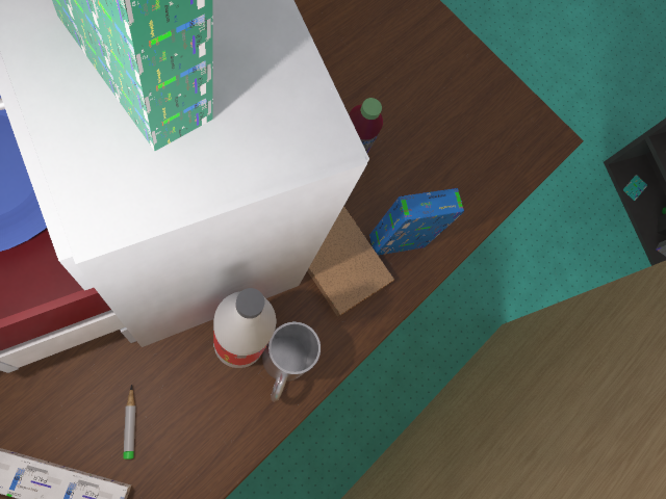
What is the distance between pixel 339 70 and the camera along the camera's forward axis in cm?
111.1

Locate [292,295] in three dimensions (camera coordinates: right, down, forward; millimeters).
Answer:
(-63, 73, 978)

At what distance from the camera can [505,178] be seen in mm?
1109

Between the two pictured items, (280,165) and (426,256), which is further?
(426,256)

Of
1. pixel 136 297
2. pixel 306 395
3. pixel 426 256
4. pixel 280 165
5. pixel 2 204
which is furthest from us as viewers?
pixel 426 256

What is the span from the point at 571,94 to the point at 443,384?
115.4cm

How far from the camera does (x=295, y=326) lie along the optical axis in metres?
0.872

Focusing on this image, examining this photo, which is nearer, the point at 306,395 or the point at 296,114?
the point at 296,114

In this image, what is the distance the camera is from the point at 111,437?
87.3 cm

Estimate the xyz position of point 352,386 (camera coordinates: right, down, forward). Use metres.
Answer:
(0.055, 0.392, 1.786)

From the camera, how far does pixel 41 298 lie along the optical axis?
680mm

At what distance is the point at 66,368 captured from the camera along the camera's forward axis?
2.913 feet

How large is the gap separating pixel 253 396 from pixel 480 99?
0.668 metres

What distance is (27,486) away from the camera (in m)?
0.804

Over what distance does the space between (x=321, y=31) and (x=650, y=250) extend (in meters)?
1.493

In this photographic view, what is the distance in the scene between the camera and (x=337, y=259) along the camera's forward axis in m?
0.986

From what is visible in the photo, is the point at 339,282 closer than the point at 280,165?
No

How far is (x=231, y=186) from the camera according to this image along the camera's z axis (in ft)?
1.694

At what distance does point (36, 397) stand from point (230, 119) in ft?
1.858

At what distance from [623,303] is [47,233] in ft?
3.382

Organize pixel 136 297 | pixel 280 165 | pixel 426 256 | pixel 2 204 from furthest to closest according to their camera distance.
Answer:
pixel 426 256 > pixel 2 204 > pixel 136 297 > pixel 280 165

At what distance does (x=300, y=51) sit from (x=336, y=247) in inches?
18.21

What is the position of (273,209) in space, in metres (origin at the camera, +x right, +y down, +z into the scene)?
(-0.053, -0.036, 0.555)
